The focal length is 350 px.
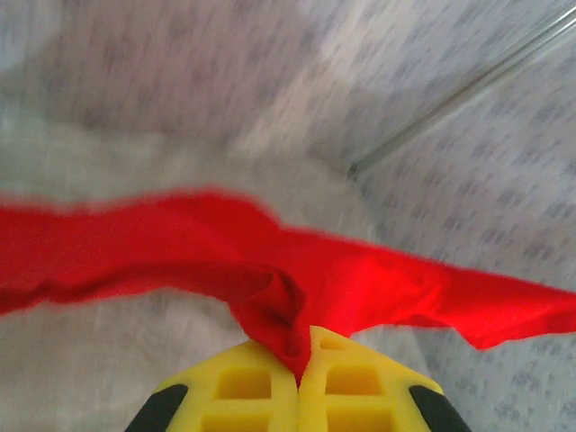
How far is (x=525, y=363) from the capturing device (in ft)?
2.289

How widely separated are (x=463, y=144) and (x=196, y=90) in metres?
0.580

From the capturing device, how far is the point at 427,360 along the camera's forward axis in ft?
2.715

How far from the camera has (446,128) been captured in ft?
2.643

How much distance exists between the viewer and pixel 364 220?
87.9cm

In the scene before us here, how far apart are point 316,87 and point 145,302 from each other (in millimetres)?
445

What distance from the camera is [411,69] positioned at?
656 millimetres

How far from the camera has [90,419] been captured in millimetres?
398

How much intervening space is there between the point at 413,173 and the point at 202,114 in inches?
21.09

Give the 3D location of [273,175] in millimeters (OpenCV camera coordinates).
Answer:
(-41, -88, 747)

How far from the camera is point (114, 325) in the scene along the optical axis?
0.453 meters

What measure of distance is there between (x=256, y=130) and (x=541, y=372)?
72.6 centimetres

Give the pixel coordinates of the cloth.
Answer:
(297, 279)

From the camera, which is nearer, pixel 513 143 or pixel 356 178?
pixel 513 143

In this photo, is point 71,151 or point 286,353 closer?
point 286,353

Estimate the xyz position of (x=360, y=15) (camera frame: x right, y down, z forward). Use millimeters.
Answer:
(96, -285, 497)

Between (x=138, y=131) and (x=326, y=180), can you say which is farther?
(x=326, y=180)

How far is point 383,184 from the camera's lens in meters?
0.942
